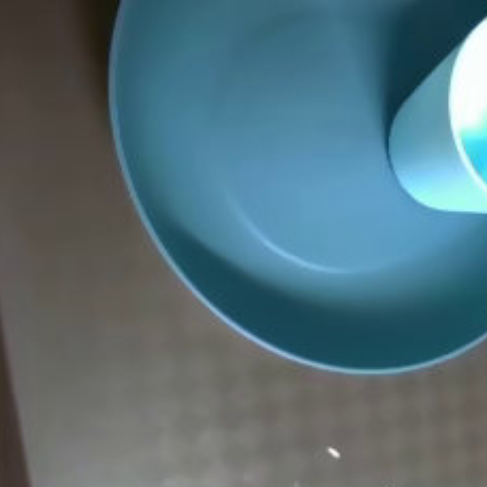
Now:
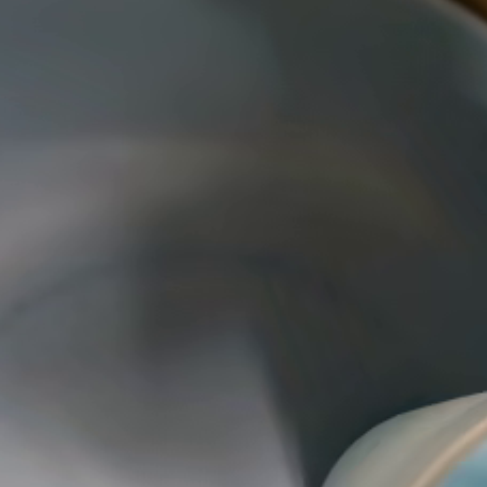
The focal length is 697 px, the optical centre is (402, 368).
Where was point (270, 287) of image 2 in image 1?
[353, 35]
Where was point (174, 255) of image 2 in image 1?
[311, 17]
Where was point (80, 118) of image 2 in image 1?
out of view
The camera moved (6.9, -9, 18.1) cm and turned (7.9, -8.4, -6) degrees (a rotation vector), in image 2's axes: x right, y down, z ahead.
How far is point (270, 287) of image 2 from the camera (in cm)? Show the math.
In image 1: (353, 35)
Lens distortion: small
Corrected for the turn = (353, 35) rotated by (-7.9, 8.4, 6) degrees = (484, 147)
Parallax in x = 484 − 270 = 214 px
Pixels from centre = 484 − 402 = 82 px
Depth = (focal length × move right − pixels from centre × move ahead) / parallax = (697 × 6.9 − 82 × 18.1) / 214 = (4809.3 − 1484.2) / 214 = 3325.1 / 214 = 15.5 cm
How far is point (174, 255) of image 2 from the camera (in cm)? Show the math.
In image 1: (311, 17)
Lens distortion: small
Corrected for the turn = (311, 17) rotated by (-7.9, 8.4, 6) degrees = (446, 130)
Parallax in x = 446 − 174 = 272 px
Pixels from centre = 446 − 402 = 44 px
Depth = (focal length × move right − pixels from centre × move ahead) / parallax = (697 × 6.9 − 44 × 18.1) / 272 = (4809.3 − 796.4) / 272 = 4012.9 / 272 = 14.8 cm
